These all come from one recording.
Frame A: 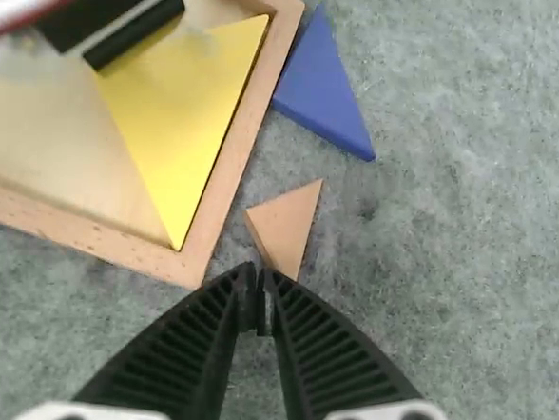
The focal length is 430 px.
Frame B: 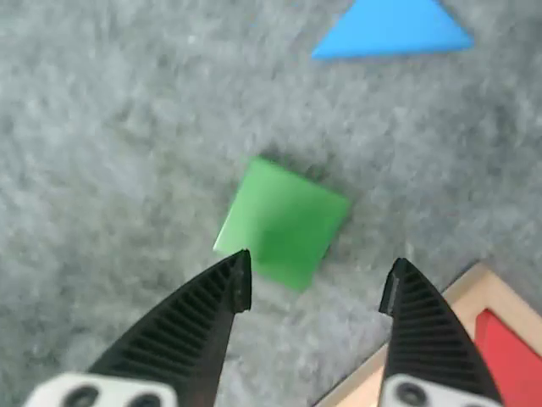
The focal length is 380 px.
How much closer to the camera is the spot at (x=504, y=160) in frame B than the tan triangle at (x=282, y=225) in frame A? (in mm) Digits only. 26
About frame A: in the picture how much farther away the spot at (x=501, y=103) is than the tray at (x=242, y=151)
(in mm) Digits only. 53
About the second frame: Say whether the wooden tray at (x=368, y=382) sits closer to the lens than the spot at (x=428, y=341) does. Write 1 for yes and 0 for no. 0
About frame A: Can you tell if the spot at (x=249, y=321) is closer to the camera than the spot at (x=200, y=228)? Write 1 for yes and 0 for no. 1
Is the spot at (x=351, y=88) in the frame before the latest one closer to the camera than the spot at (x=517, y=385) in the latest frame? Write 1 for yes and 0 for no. 0
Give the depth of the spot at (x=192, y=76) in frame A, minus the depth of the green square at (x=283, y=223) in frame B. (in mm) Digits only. 24
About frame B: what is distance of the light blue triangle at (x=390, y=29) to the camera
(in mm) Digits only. 112
